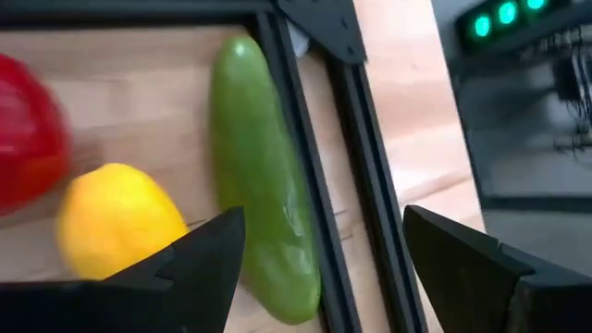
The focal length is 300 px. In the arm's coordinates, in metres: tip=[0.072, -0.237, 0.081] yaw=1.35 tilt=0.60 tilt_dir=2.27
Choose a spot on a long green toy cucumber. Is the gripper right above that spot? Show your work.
Long green toy cucumber: at (259, 166)
Going straight down, the gripper lands at: (279, 213)
Offset right in the image ≈ -0.011 m
Offset up in the image ≈ 0.025 m
Image right, in the arm's axes = (cos(yaw), sin(yaw)) = (cos(1.35), sin(1.35)) = (0.219, 0.976)
Image up, in the arm's axes = (-sin(yaw), cos(yaw)) = (-0.976, 0.219)
Move = offset right · image right + offset up · image up = -0.011 · (0.219, 0.976) + 0.025 · (-0.976, 0.219) = (-0.027, -0.005) m
Target = tip + move = (0.072, -0.237) + (-0.027, -0.005) = (0.045, -0.242) m
Distance to move = √((-0.027)² + (-0.005)²) = 0.027 m
Lined up (within 0.02 m)? 0.027 ≥ 0.02, so no
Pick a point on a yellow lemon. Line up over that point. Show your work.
Yellow lemon: at (117, 217)
Going straight down, the gripper lands at: (279, 213)
Offset right in the image ≈ -0.075 m
Offset up in the image ≈ 0.000 m
Image right, in the arm's axes = (cos(yaw), sin(yaw)) = (cos(1.35), sin(1.35)) = (0.219, 0.976)
Image up, in the arm's axes = (-sin(yaw), cos(yaw)) = (-0.976, 0.219)
Move = offset right · image right + offset up · image up = -0.075 · (0.219, 0.976) + 0.000 · (-0.976, 0.219) = (-0.016, -0.073) m
Target = tip + move = (0.072, -0.237) + (-0.016, -0.073) = (0.056, -0.310) m
Distance to move = √((-0.016)² + (-0.073)²) = 0.075 m
Lined up already (within 0.02 m)? 0.075 ≥ 0.02, so no
